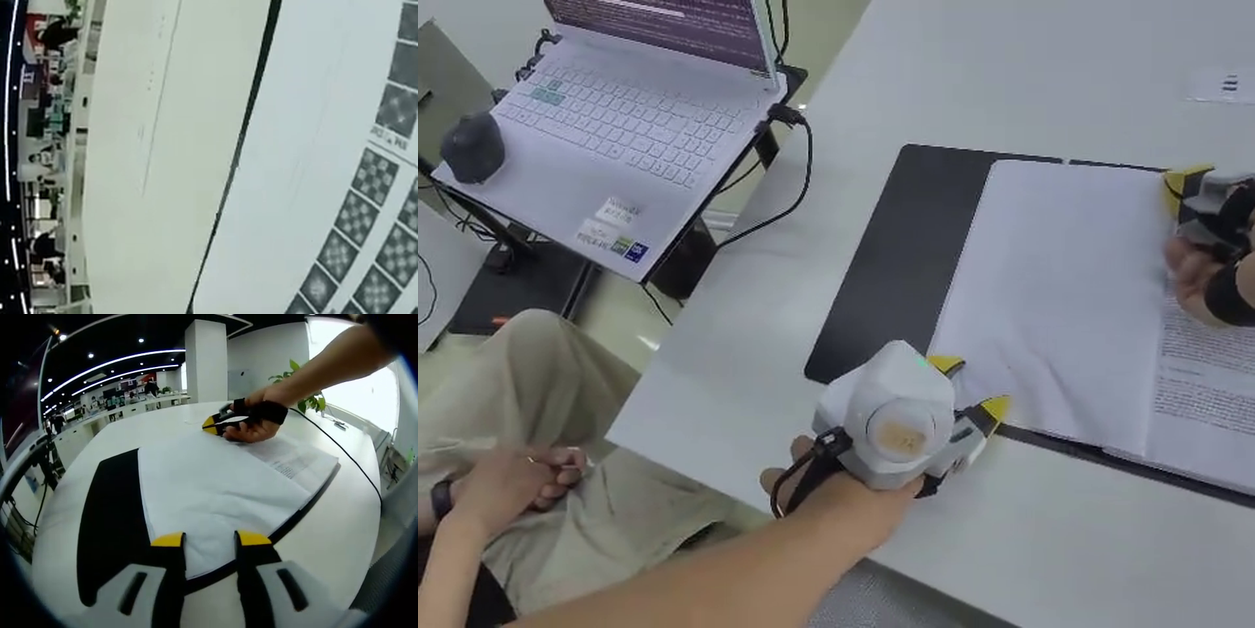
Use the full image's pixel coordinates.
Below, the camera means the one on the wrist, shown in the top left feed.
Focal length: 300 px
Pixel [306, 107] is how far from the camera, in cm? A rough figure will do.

7 cm.

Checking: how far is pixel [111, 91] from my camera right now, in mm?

415 mm.

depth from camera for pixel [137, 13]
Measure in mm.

299 mm.

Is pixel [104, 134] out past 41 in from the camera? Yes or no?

No.

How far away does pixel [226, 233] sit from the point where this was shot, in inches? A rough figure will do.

4 in.

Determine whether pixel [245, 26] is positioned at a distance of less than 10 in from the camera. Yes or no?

Yes.

